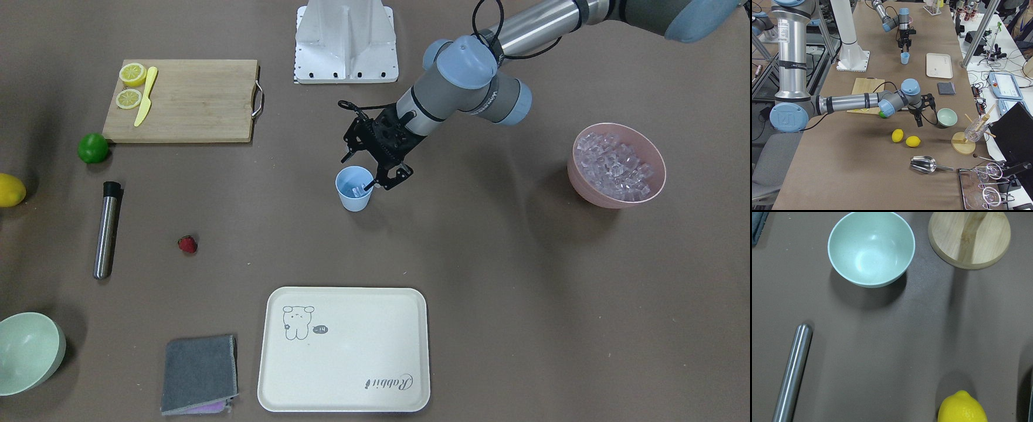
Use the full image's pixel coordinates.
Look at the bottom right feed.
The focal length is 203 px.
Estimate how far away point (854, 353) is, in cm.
32.8
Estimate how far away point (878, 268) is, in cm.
35.9
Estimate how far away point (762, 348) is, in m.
0.332
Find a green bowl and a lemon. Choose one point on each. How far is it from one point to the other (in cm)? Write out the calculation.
Green bowl: at (871, 248), depth ≈ 36.6 cm
Lemon: at (962, 409), depth ≈ 25.5 cm
Gap across the image ≈ 27.1 cm
Depth gap = 36.6 - 25.5 = 11.1 cm
Straight-line distance = sqrt(gap across the image^2 + depth gap^2) = sqrt(27.1^2 + 11.1^2) = 29.3 cm
